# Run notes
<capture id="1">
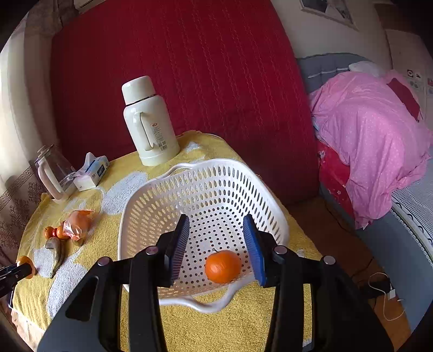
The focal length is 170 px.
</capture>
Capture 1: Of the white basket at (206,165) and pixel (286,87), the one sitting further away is pixel (286,87).
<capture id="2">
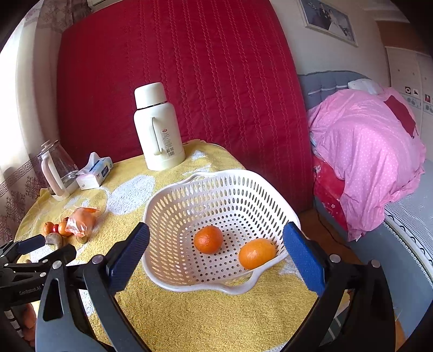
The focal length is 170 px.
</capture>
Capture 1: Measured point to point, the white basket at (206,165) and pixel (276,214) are 4.8 in apart.
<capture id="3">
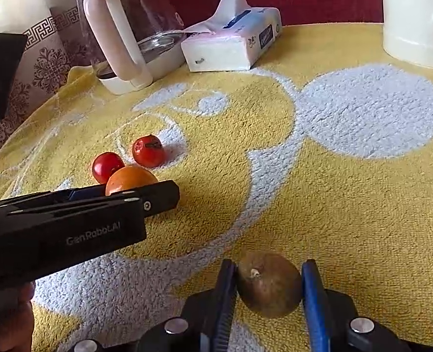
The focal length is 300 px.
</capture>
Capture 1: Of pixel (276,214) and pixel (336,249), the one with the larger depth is pixel (336,249).
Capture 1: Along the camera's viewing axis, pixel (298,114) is 36.0 in out.
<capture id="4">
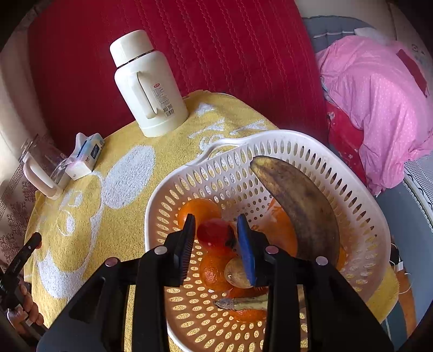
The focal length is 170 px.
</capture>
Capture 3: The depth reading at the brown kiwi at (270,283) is 4.1 in.
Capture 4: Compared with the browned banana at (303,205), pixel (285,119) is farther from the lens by 30.3 in.
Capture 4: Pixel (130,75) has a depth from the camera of 9.2 in.
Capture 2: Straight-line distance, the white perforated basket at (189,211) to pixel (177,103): 31.9 in.
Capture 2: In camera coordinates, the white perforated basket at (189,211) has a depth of 10.2 in.
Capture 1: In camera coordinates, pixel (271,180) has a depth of 40.8 in.
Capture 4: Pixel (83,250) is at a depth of 7.9 in.
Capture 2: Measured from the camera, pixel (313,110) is 43.6 in away.
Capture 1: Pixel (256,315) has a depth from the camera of 4.8 in.
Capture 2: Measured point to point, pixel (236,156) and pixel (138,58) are 35.1 in apart.
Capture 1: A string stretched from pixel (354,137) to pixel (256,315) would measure 38.0 in.
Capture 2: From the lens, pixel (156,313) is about 5.6 in away.
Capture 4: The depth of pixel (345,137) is 30.2 in.
